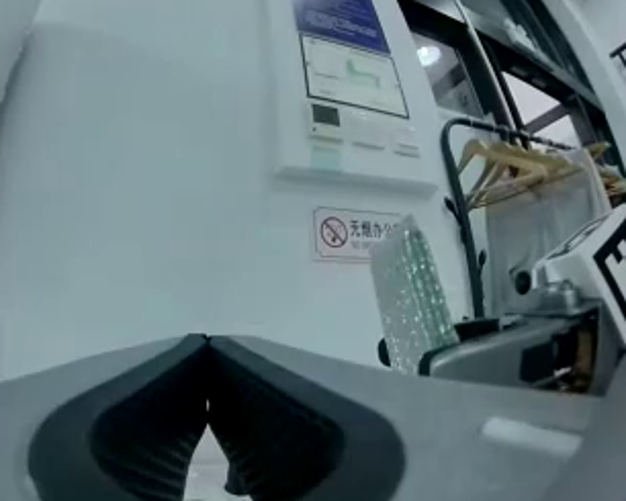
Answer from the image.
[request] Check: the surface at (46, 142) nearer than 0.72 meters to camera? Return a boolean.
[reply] true
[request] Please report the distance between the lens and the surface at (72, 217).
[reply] 0.430 meters
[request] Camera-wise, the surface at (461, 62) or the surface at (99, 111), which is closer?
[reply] the surface at (99, 111)
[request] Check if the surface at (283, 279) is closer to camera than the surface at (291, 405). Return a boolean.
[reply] false
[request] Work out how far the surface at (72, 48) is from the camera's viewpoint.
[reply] 0.443 meters
